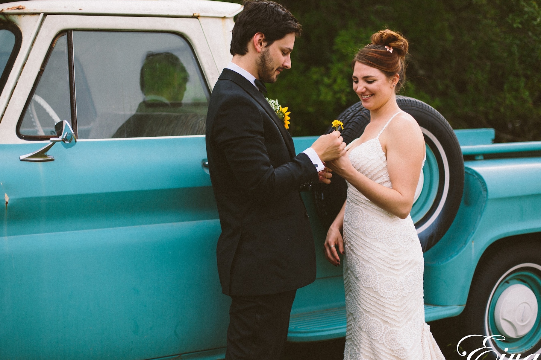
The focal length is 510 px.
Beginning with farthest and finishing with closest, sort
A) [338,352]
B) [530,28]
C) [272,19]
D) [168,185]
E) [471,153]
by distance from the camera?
[530,28] → [338,352] → [471,153] → [168,185] → [272,19]

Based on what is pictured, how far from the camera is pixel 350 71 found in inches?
274

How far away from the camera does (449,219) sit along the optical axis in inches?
114

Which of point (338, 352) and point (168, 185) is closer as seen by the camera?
point (168, 185)

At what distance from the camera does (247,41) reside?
6.85ft

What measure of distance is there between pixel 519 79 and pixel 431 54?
57.3 inches

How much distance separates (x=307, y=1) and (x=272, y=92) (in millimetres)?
1699

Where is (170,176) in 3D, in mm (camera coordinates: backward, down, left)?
(-2415, -17, 470)

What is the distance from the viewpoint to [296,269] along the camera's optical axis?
2.11 m

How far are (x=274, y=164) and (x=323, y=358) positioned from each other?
6.76 ft

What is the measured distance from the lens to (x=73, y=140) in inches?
89.0

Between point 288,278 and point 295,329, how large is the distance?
1.99 feet

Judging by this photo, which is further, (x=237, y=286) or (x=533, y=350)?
(x=533, y=350)

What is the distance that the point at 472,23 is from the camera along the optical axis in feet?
26.1

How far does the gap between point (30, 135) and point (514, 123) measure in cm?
723

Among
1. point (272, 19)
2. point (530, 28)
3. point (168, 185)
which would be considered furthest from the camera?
point (530, 28)

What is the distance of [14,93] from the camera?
2.22 metres

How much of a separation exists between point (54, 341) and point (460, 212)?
226 cm

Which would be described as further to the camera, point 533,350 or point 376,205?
point 533,350

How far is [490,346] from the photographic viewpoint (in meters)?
3.06

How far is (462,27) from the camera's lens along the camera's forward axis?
7.94 meters

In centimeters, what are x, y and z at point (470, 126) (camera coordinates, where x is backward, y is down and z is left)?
(-830, -88, -326)

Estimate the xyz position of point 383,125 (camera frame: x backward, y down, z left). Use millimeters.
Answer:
(-2388, -255, -526)
